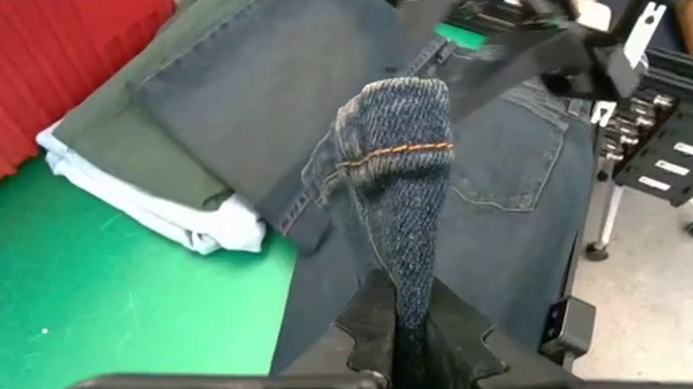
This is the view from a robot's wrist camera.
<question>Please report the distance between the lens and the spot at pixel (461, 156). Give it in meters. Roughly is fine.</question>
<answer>0.47 m</answer>
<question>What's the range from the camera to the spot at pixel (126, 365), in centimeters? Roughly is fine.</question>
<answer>38 cm</answer>
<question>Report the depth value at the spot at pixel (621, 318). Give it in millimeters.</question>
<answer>1305 mm</answer>
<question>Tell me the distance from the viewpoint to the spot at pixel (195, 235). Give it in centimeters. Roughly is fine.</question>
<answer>43 cm</answer>
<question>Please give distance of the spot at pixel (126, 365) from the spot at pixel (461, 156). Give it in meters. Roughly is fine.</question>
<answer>0.39 m</answer>
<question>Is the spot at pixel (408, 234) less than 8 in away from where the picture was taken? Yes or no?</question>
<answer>yes</answer>
